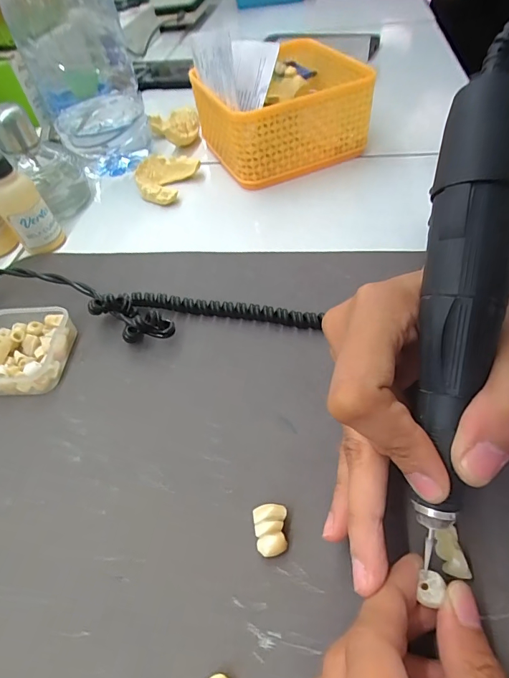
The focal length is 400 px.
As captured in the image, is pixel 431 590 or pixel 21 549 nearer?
pixel 431 590

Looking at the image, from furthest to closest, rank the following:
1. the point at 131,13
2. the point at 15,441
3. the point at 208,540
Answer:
the point at 131,13 → the point at 15,441 → the point at 208,540

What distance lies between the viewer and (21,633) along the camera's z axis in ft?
0.518

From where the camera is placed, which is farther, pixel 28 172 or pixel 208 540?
pixel 28 172

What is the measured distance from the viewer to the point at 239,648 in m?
0.148

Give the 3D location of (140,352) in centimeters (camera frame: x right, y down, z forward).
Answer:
(-7.0, 0.8, 24.7)

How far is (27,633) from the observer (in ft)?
0.517

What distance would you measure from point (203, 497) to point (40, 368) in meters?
0.125

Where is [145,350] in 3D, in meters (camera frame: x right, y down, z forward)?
(-0.067, 0.007, 0.247)

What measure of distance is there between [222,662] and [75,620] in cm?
6.0

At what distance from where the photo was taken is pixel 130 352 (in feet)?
0.812

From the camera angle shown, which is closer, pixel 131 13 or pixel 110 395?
pixel 110 395

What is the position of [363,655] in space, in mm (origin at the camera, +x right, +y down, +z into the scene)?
(30, 87, 110)

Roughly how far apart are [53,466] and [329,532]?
0.450 ft

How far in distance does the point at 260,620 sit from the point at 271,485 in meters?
0.052

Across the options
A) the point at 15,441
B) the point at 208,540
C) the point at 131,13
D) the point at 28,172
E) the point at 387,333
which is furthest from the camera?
the point at 131,13

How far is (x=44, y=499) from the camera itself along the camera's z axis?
19.0 centimetres

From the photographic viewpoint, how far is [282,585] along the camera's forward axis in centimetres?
15.9

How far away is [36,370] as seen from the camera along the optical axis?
23.2 centimetres

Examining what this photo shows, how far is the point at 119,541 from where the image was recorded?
17.4 centimetres

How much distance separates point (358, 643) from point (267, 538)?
0.058 meters

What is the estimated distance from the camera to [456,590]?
135mm

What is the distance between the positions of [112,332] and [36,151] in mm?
192
